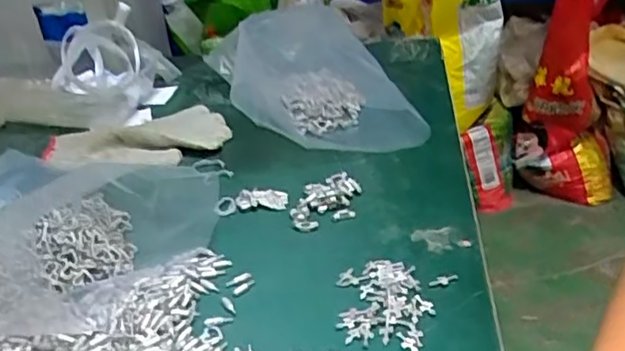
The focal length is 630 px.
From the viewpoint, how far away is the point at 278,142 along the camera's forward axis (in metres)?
0.64

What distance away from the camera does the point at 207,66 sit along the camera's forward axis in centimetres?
85.7

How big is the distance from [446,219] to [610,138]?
56.92 inches

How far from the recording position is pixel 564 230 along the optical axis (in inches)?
69.44

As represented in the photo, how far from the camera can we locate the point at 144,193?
573mm

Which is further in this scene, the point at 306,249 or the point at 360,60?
the point at 360,60

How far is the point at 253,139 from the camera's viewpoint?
67.1 centimetres

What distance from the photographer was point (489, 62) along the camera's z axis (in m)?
1.71

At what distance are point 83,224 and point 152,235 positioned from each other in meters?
0.06

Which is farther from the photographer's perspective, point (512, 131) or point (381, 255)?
point (512, 131)

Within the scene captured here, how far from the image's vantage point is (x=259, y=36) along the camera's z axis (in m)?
0.74

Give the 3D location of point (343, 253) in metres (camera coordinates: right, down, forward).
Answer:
(0.024, 0.061, 0.491)

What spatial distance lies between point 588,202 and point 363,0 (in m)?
0.94

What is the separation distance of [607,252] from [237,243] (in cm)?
146.3

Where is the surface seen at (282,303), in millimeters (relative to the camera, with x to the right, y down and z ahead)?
(-22, 92, 452)

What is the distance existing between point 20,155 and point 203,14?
158.7 centimetres

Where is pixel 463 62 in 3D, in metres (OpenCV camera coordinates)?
(0.394, -0.294, 1.654)

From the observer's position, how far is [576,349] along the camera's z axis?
1.36 m

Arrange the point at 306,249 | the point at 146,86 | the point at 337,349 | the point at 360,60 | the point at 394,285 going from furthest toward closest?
1. the point at 146,86
2. the point at 360,60
3. the point at 306,249
4. the point at 394,285
5. the point at 337,349

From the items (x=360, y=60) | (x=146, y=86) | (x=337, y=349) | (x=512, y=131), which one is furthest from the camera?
(x=512, y=131)

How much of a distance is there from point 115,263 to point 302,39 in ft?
1.35

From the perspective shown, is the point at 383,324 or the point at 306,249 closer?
the point at 383,324

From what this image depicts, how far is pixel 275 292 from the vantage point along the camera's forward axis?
0.46 meters
